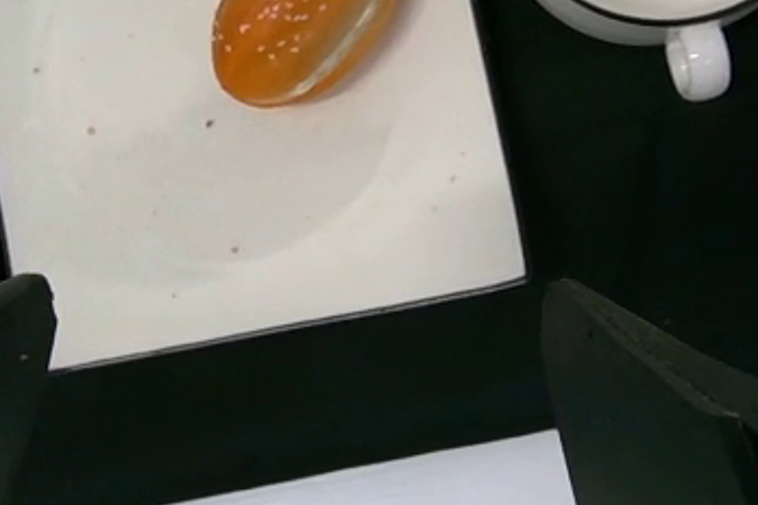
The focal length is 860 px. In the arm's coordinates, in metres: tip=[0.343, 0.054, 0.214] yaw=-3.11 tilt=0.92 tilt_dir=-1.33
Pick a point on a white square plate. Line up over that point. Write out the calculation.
White square plate: at (188, 216)
Spot straight below the gripper: (438, 250)
Gap right in the image ~ -0.102 m
Gap up in the image ~ 0.012 m
Image right, in the arm's axes = (cos(yaw), sin(yaw)) = (cos(-3.11), sin(-3.11)) = (-1.000, -0.032)
Image up, in the arm's axes = (-sin(yaw), cos(yaw)) = (0.032, -1.000)
Move = gap right * image right + gap up * image up = -0.102 * (-1.000, -0.032) + 0.012 * (0.032, -1.000) = (0.102, -0.009) m
Target = tip + move = (0.343, 0.054) + (0.102, -0.009) = (0.445, 0.045) m
Distance to move = sqrt(0.102**2 + (-0.009)**2) = 0.102 m
Lined up before moving (within 0.02 m)? 0.102 >= 0.02, so no
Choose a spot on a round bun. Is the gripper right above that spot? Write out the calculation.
Round bun: at (310, 3)
Spot straight below the gripper: (438, 250)
Gap right in the image ~ -0.038 m
Gap up in the image ~ 0.086 m
Image right, in the arm's axes = (cos(yaw), sin(yaw)) = (cos(-3.11), sin(-3.11)) = (-1.000, -0.032)
Image up, in the arm's axes = (-sin(yaw), cos(yaw)) = (0.032, -1.000)
Move = gap right * image right + gap up * image up = -0.038 * (-1.000, -0.032) + 0.086 * (0.032, -1.000) = (0.041, -0.085) m
Target = tip + move = (0.343, 0.054) + (0.041, -0.085) = (0.384, -0.031) m
Distance to move = sqrt(0.041**2 + (-0.085)**2) = 0.094 m
Lined up (within 0.02 m)? 0.094 >= 0.02, so no
